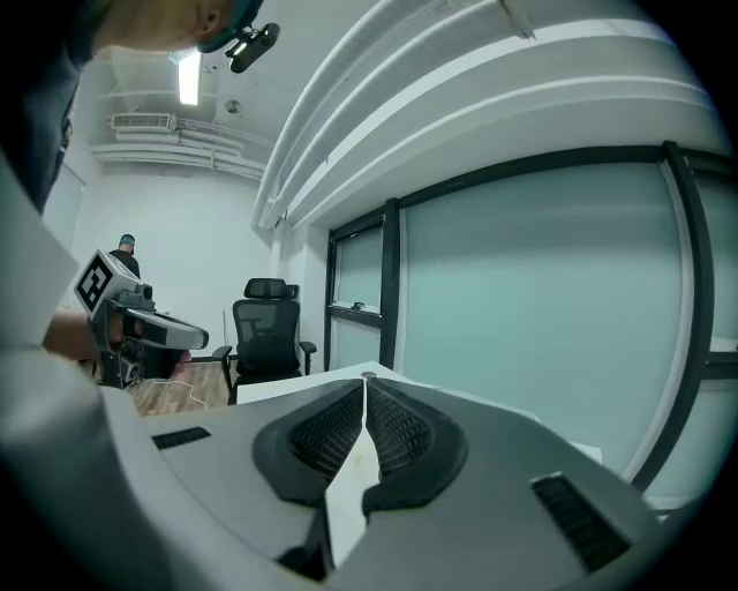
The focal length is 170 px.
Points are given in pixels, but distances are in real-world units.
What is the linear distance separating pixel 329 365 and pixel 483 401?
1620mm

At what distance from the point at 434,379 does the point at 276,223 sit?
2.440 m

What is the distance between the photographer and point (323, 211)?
146.6 cm

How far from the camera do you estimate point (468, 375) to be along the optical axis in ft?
2.736

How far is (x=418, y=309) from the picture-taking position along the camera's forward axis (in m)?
1.121

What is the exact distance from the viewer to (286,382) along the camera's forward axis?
1.902ft

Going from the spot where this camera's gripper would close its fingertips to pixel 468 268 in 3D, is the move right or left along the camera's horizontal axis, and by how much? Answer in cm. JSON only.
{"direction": "right", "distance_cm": 55.2}

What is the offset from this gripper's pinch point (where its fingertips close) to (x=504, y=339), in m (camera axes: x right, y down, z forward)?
(0.671, 0.173, 0.603)

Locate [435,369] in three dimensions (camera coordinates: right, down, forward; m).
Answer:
(0.418, 0.477, 1.000)

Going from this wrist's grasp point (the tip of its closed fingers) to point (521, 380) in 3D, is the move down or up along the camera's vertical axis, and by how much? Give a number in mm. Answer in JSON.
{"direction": "down", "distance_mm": 361}

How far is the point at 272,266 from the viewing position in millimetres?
2085

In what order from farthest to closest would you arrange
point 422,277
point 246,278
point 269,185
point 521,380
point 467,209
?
point 246,278 → point 269,185 → point 422,277 → point 467,209 → point 521,380

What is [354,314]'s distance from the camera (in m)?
1.540

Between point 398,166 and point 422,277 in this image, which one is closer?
point 398,166

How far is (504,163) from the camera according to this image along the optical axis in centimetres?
62.0

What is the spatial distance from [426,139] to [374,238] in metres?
0.865

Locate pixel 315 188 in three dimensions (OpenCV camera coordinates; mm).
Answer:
(-475, -941, 1394)

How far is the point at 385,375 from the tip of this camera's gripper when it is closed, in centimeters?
65.9

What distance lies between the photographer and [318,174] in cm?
131.2

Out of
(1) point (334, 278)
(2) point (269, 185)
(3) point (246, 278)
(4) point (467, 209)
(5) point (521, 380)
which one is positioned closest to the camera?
(5) point (521, 380)

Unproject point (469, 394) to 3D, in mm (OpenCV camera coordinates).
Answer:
(568, 563, 816)

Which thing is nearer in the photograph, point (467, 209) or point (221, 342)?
point (467, 209)

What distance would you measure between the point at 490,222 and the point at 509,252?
0.616ft

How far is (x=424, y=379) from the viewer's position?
3.456 feet

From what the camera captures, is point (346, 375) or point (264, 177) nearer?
point (346, 375)

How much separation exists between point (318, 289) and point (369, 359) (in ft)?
3.010

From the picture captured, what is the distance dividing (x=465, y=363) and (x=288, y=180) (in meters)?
1.854
